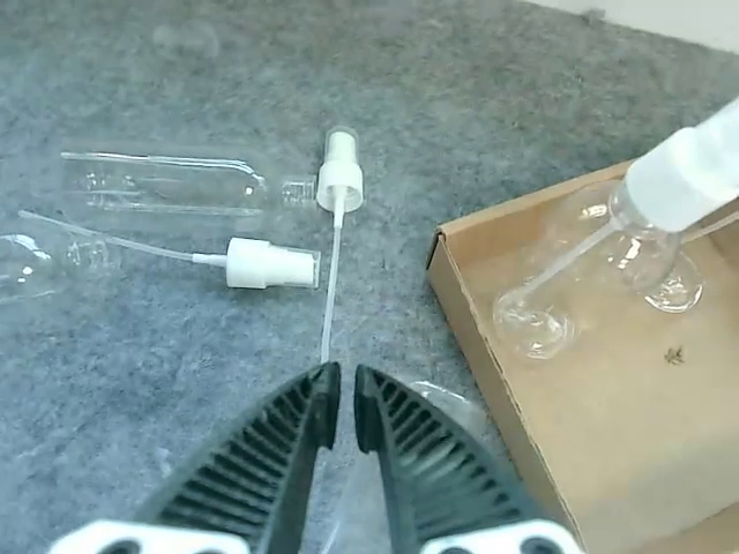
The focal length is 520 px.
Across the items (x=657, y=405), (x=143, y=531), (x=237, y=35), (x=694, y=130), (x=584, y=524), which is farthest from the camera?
(x=237, y=35)

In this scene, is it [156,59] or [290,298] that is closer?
[290,298]

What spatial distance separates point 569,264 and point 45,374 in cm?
22.0

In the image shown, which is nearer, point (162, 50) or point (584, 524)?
point (584, 524)

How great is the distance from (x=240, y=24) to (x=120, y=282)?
179 mm

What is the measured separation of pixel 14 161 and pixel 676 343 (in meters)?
0.34

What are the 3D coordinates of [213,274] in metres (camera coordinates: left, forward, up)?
(0.082, 0.251, 0.002)

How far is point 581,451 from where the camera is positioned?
22.3 centimetres

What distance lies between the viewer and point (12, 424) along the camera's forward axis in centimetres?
21.7

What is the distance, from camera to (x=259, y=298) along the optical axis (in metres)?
0.25

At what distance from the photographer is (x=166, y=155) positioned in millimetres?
279

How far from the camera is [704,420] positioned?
231mm

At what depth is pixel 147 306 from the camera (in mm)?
242

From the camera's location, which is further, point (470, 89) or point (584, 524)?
point (470, 89)

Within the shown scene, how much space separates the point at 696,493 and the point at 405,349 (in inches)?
5.33

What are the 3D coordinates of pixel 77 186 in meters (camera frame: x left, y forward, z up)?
(0.156, 0.267, 0.047)

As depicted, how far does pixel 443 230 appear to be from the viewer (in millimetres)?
217

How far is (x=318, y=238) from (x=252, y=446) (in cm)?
17.2

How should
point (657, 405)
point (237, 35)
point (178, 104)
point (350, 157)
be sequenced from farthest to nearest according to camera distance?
point (237, 35) → point (178, 104) → point (350, 157) → point (657, 405)

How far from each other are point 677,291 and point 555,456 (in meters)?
0.11

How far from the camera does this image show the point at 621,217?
0.503 ft

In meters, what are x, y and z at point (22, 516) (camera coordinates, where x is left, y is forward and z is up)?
(0.141, 0.202, -0.094)

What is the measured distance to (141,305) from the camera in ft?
0.79
